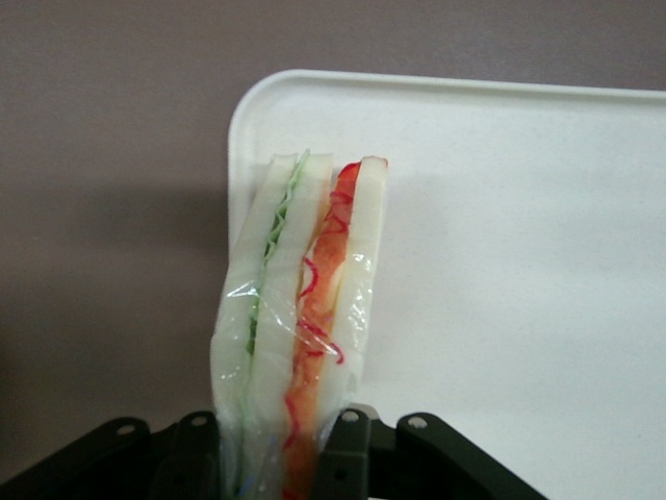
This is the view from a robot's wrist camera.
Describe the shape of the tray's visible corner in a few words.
Smoothly rounded
Which one is less deep in the scene, the tray near 520,261 or the wrapped sandwich near 303,314?
The wrapped sandwich
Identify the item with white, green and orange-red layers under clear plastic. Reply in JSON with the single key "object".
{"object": "wrapped sandwich"}
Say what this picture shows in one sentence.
A plastic-wrapped toy or real sandwich with green and orange-red filling is between the black jaws of a gripper, over the edge of a white tray on a brownish-grey surface.
Could you tell me how far apart the wrapped sandwich near 303,314 and the tray near 520,261 really are? (Unit: cm)
About 14.7 centimeters
